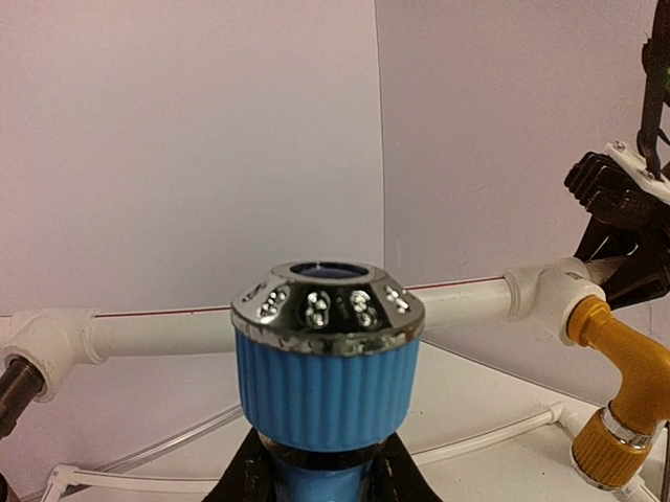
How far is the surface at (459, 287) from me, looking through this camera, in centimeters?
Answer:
About 18.2cm
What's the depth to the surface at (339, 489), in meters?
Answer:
About 0.062m
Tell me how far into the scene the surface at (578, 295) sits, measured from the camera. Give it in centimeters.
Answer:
About 15.4cm
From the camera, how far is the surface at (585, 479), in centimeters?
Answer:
About 10.9cm
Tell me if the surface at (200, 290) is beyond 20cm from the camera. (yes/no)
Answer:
Yes
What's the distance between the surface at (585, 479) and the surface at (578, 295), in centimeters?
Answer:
About 9.4cm
